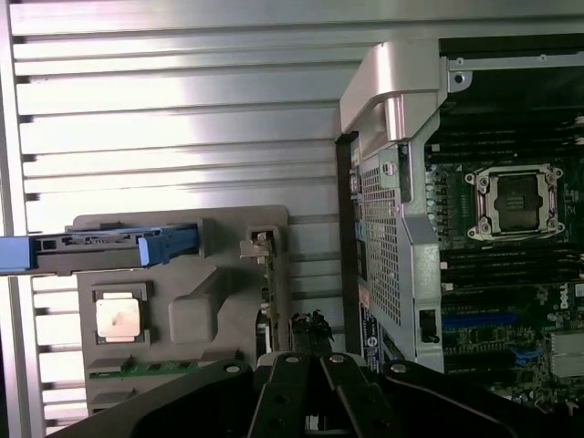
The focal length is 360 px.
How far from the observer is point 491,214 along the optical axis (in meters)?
0.357

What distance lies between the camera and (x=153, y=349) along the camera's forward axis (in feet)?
1.204

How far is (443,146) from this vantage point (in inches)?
13.96

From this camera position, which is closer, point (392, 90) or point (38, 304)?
point (392, 90)

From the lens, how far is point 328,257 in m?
0.378

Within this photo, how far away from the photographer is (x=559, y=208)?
14.33 inches

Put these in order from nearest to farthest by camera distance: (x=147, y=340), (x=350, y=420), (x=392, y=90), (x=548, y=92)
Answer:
(x=350, y=420)
(x=392, y=90)
(x=548, y=92)
(x=147, y=340)

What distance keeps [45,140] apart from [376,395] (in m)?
0.415

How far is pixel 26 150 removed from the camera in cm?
36.8

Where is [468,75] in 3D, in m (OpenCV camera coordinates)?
(0.105, -0.087, 0.210)

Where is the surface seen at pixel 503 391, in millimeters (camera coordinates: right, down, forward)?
(219, 173, 367)

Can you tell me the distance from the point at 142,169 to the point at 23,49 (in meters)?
0.173

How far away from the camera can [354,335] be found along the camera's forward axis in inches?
14.43

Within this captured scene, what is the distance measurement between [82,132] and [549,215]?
1.599 ft

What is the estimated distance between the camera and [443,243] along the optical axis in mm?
362

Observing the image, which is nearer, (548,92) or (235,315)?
(548,92)

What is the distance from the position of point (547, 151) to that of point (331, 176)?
219 millimetres

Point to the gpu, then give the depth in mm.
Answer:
(266, 290), 303 mm
